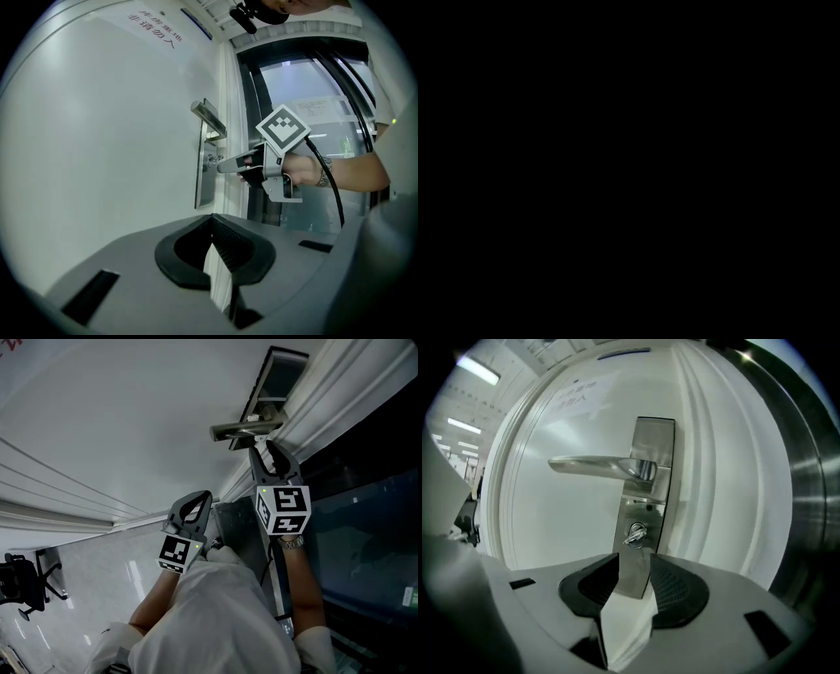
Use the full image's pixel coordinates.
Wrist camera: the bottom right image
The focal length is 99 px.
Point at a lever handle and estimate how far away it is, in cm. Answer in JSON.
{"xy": [594, 465], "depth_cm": 9.1}
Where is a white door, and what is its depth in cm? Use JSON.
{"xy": [553, 536], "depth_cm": 18.1}
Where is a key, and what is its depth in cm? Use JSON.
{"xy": [636, 534], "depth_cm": 13.7}
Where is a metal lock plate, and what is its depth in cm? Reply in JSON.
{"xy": [654, 438], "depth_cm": 13.9}
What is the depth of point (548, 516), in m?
0.184
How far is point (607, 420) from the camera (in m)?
0.164
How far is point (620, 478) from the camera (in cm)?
9.6
